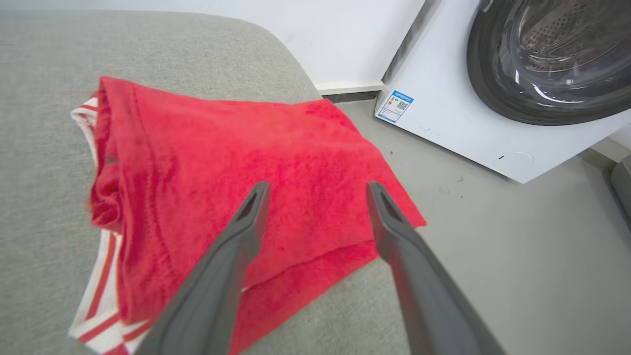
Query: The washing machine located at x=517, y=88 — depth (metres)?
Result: Maybe 0.624 metres.
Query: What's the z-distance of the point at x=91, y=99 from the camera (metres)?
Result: It's about 0.161 metres away.
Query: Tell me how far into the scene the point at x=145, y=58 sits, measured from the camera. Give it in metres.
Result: It's 0.225 metres away.
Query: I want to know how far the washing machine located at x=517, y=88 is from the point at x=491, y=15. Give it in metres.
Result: Approximately 0.206 metres.
